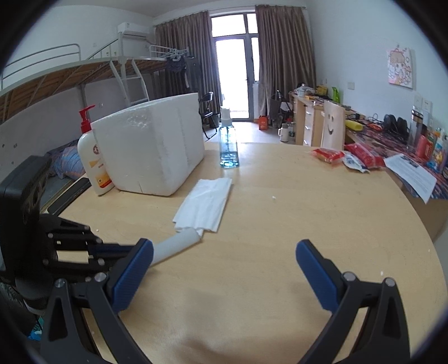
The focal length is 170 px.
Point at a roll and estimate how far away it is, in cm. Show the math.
Location: (176, 244)
Endpoints: (169, 237), (177, 254)
Apparent size = √((177 - 169)² + (254 - 237)²) = 19 px
Real size ≈ 2.3 cm
Distance = focal length × real size / apparent size = 170 × 2.3 / 19 = 20.6 cm
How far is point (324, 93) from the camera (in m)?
1.951
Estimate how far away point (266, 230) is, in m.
0.217
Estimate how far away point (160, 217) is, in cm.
25.0
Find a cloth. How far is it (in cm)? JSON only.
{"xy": [205, 206], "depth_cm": 24.7}
